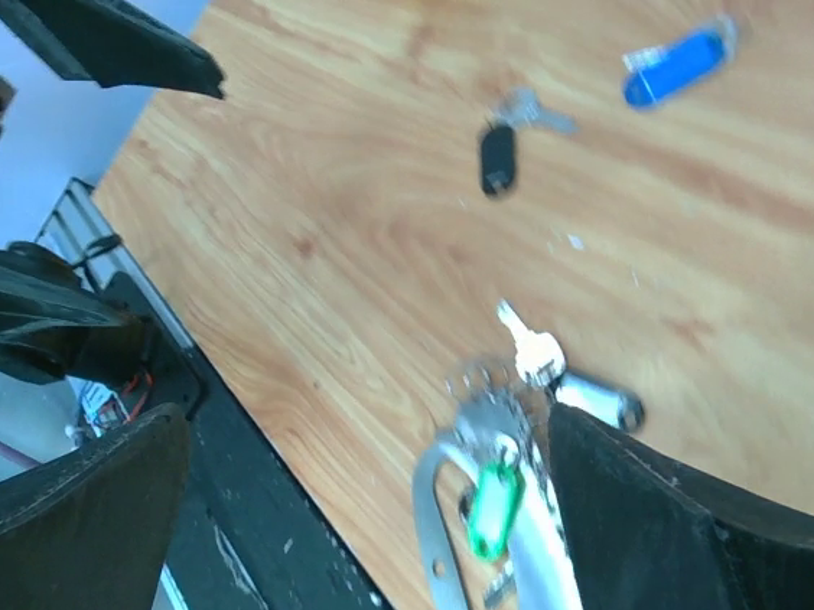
Which direction, left or right, would the silver key at 539,349 need to go to end up on the other side of the blue-tagged key at 674,65 as seen by the camera?
[1] right [2] left
[1]
Moving sideways, through which edge could the silver key at 539,349 leave the frame only after the longer trip: right or left?
[1] right [2] left
[2]
To find the green tag at 500,479 in the image after spotting the blue-tagged key at 674,65, should I look right or left?
[1] right [2] left
[2]
